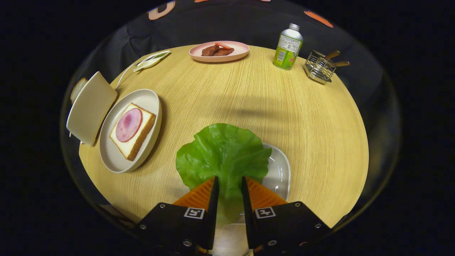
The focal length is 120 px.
Question: Depth-wise, which is further back, the leafy greens near (222, 153) or the small white packet near (150, 59)? Format: JSON
Answer: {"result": "small white packet"}

Question: please estimate depth for pixel (160, 190)
Use cm. Round it. Format: JSON
Answer: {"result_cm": 14}

Question: camera to pixel (252, 168) distance pls
Use cm. Round it. Format: JSON
Answer: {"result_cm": 14}

Question: From where the camera is, is pixel (329, 147) the more distant one compared to pixel (326, 107)? Format: JSON
Answer: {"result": false}

Question: What's the camera depth reading for pixel (296, 144)? Use cm. Round it. Format: JSON
Answer: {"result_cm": 17}

